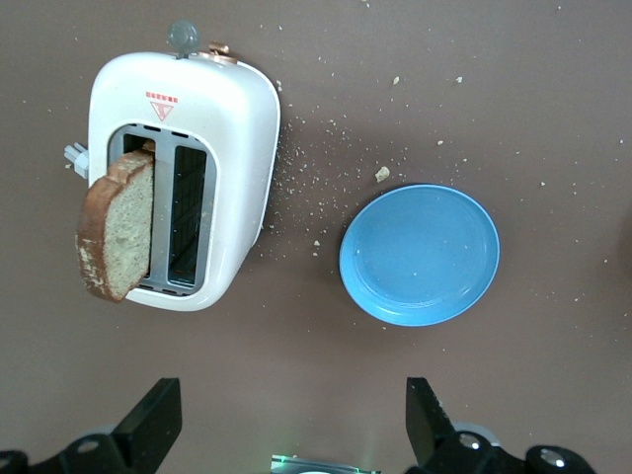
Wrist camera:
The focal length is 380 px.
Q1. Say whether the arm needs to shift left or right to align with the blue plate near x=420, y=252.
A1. Pretty sure it's right.

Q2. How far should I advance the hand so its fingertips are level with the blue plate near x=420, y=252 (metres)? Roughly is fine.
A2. About 0.33 m.

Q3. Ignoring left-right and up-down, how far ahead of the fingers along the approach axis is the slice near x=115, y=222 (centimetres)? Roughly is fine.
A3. Roughly 11 cm ahead of the tips.

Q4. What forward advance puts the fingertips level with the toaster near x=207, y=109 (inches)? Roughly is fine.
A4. 5 in along the approach axis.

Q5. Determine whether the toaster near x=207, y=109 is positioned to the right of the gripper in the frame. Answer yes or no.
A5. No

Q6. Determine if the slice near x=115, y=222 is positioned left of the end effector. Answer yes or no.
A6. Yes

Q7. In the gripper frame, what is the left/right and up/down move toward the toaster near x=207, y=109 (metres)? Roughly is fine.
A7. Move 0.07 m to the left and 0.15 m up.

